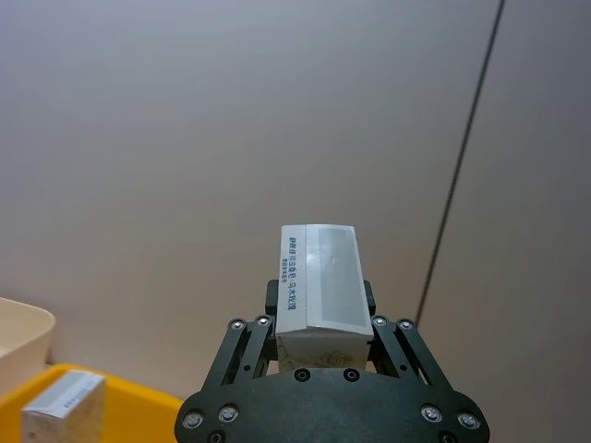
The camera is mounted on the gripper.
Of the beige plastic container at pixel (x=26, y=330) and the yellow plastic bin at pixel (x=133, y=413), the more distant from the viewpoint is the beige plastic container.
